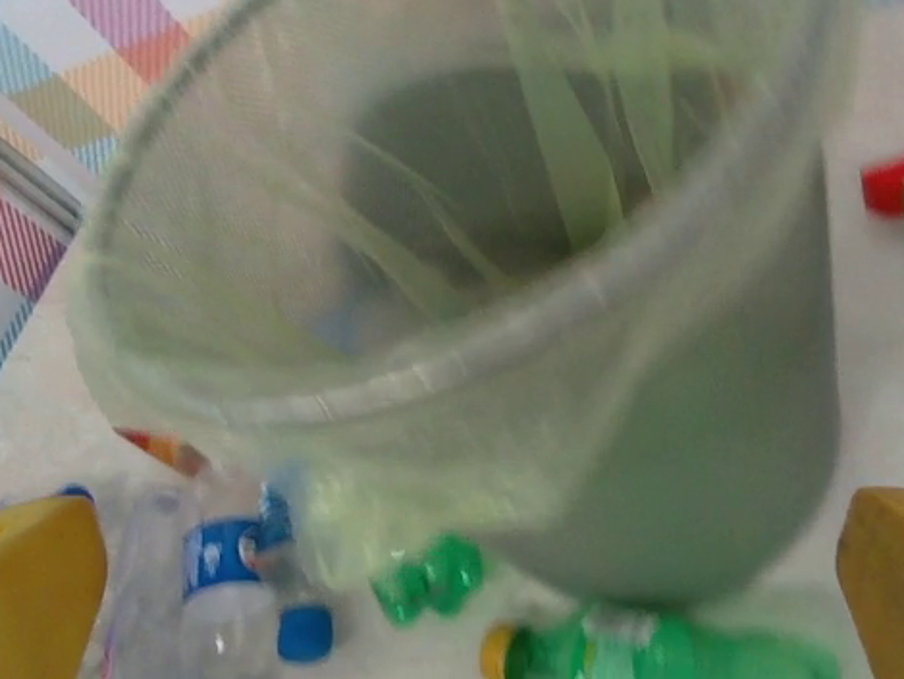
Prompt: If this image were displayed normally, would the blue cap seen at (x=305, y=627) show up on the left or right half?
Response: Left

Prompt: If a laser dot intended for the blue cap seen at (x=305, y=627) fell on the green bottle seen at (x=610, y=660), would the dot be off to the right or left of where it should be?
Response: Right

